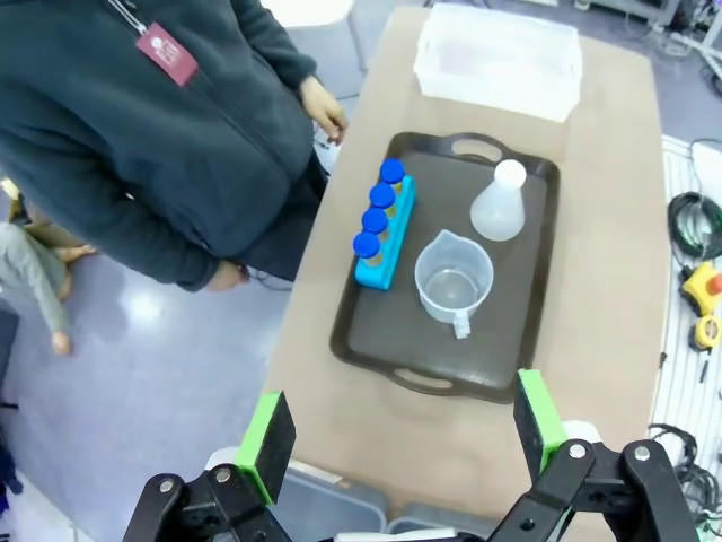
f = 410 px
[request] How far away does the blue rack at (380, 248) sit from the point where this was shot (metres)? Number only.
[reply] 0.57
[request] what is the distance from camera to the point at (249, 386) minus the distance to the point at (562, 342)
Use metres. Number only.
[reply] 1.02
[request] Which one is more distant from the lens: the point at (251, 290) or the point at (484, 368)?
[reply] point at (251, 290)
[request] Checking: how far is the point at (192, 270) from my camera right now (metres)? Number only.
[reply] 0.67
